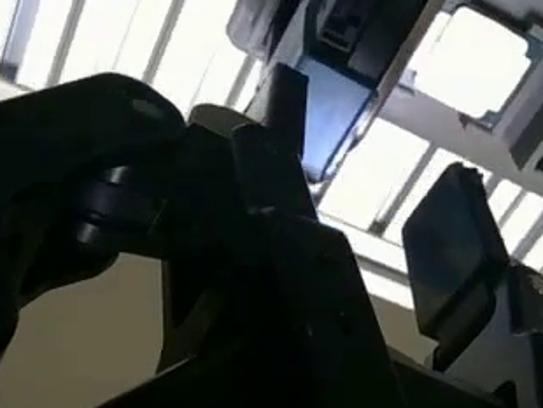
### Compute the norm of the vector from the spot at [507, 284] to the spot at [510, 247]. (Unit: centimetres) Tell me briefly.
The spot at [507, 284] and the spot at [510, 247] sit about 27.6 centimetres from each other.

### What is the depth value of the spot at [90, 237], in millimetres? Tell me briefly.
The range from the camera to the spot at [90, 237] is 98 millimetres.

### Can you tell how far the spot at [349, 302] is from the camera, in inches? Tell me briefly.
The spot at [349, 302] has a depth from the camera of 3.2 inches.

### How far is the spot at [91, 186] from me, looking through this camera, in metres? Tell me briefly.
The depth of the spot at [91, 186] is 0.096 metres.

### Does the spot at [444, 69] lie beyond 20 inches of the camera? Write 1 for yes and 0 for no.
0

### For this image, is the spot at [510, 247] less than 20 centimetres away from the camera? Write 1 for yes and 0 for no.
0

